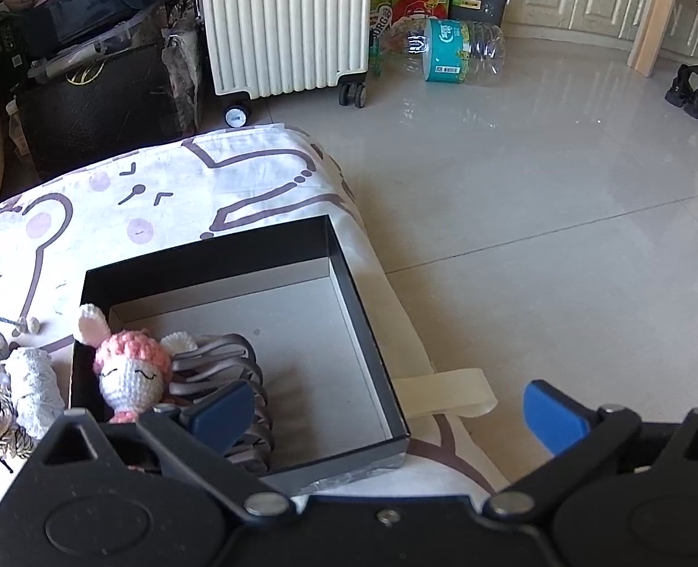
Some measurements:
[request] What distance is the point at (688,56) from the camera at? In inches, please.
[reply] Around 57.8 inches
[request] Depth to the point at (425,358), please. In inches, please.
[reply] Around 13.4 inches
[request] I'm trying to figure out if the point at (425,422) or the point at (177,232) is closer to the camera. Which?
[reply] The point at (425,422)
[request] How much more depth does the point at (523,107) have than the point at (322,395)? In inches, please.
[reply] Around 25.1 inches
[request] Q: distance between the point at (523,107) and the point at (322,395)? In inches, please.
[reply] Around 37.2 inches
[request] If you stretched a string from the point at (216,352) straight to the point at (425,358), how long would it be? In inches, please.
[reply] Around 6.7 inches
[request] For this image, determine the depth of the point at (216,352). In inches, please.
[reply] Around 10.2 inches
